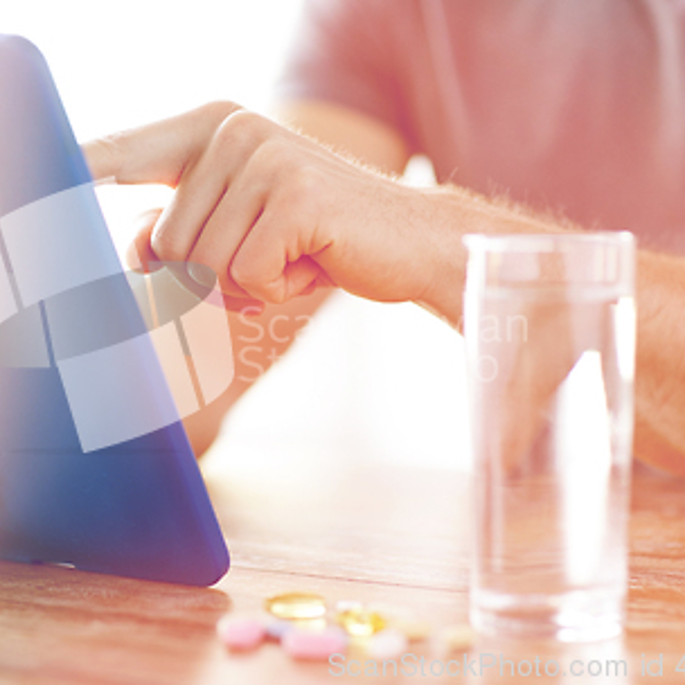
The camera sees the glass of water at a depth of 19.6 inches.
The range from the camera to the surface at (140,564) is 22.8 inches.
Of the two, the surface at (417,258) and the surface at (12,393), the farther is the surface at (417,258).
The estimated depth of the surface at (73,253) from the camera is 20.8 inches.
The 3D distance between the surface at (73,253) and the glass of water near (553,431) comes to 7.0 inches.
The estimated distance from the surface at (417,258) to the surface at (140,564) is 7.7 inches.
